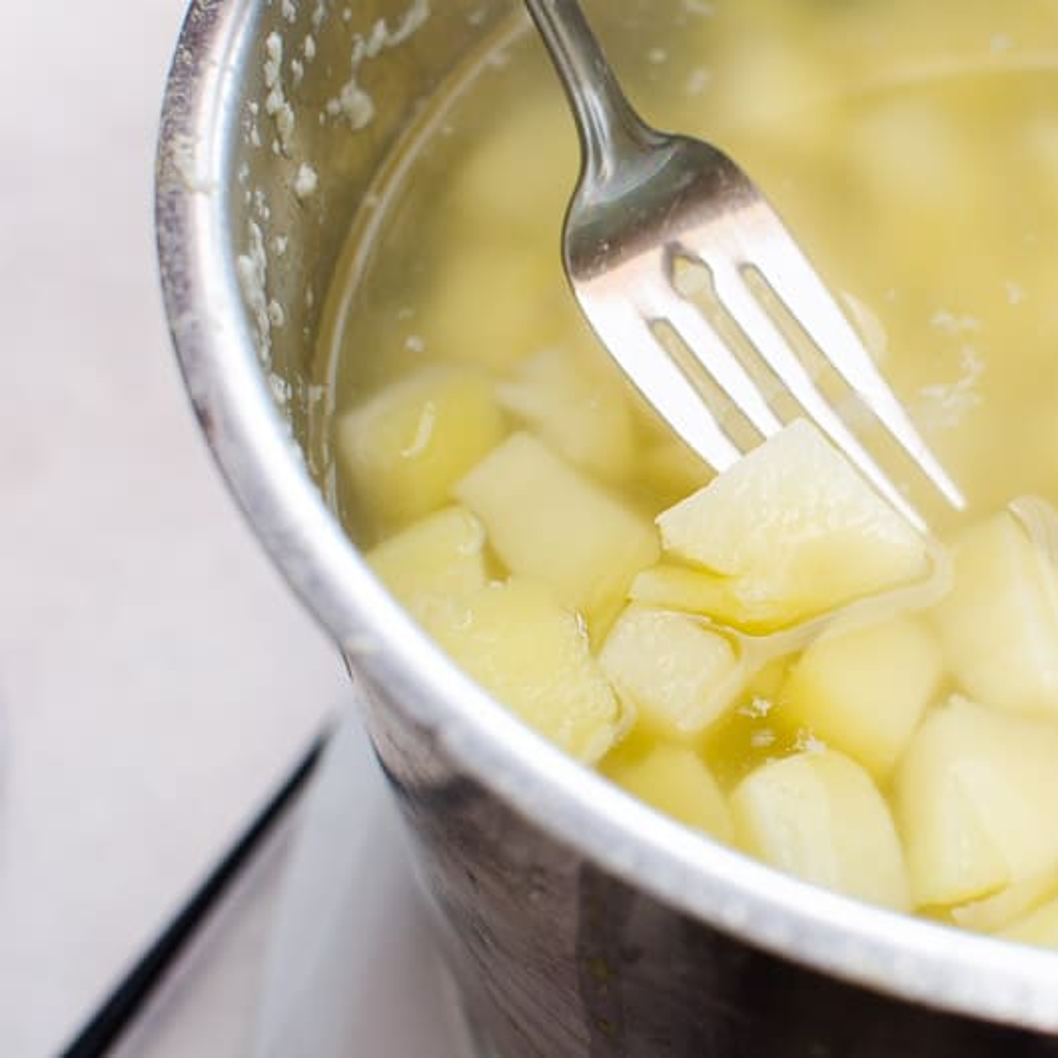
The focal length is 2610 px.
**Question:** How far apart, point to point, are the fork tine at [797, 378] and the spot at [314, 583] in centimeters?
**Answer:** ~8.8 cm

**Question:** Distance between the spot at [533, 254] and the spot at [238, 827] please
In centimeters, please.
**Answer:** ~10.0 cm

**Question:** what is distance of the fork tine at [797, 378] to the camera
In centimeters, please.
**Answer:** ~29.2 cm

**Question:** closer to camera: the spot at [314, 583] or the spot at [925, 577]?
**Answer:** The spot at [314, 583]

